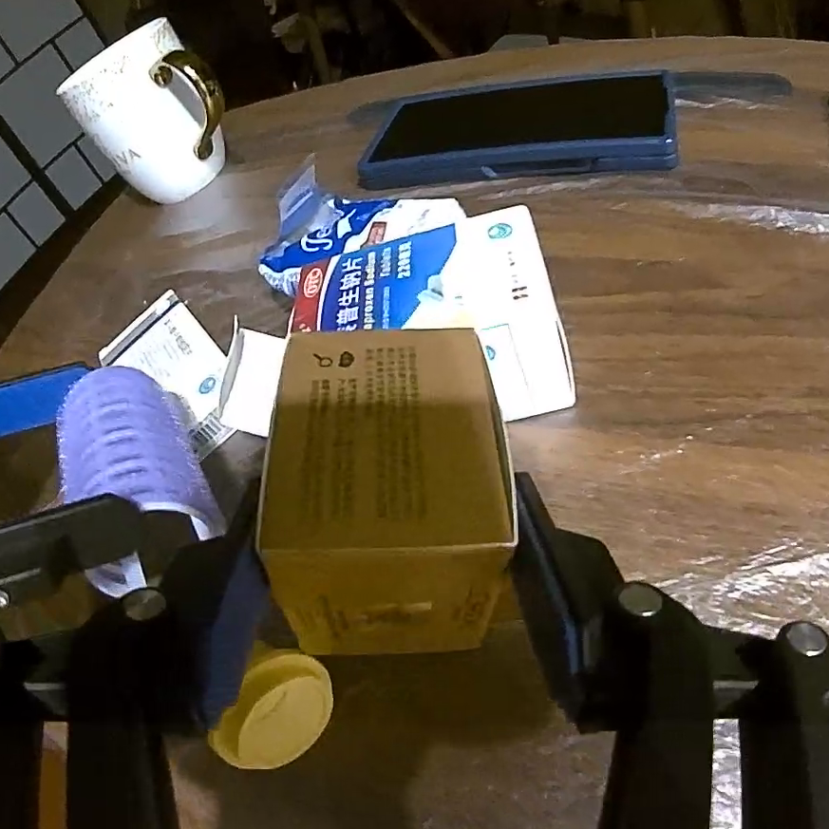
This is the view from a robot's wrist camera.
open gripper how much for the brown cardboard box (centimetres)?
approx. 4.7 centimeters

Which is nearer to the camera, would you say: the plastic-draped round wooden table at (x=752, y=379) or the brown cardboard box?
the brown cardboard box

